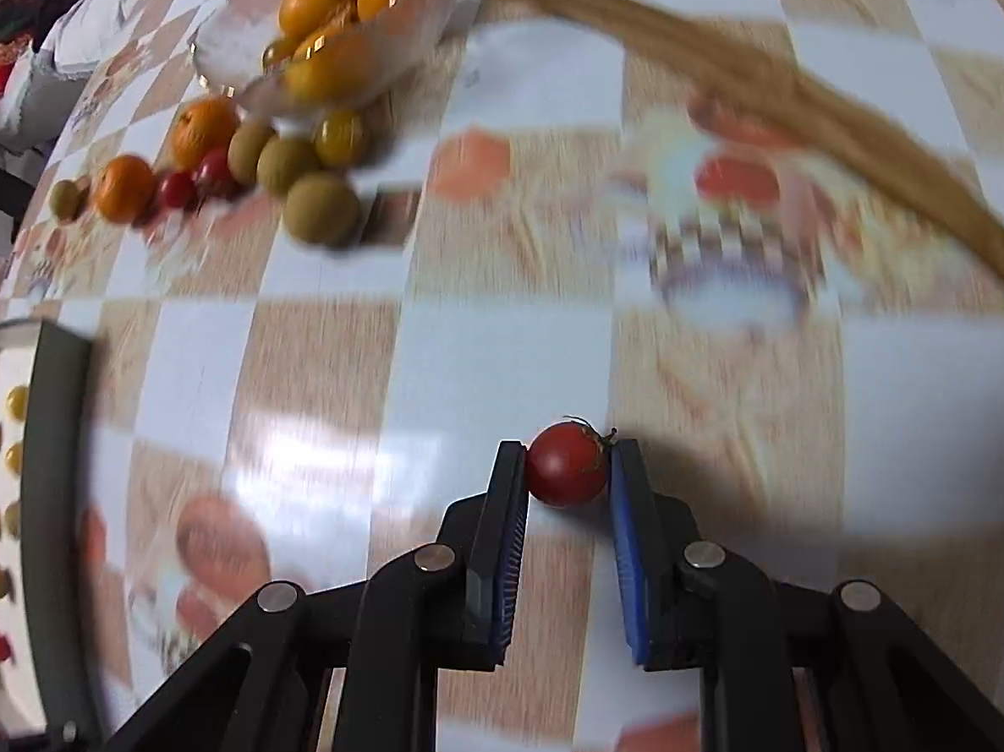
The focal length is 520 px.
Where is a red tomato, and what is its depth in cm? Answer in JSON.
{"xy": [566, 461], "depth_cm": 11.1}
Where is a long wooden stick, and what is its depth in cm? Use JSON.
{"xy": [754, 80], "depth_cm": 15.2}
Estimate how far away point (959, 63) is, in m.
0.152
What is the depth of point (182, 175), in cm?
18.7
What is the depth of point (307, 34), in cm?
18.9
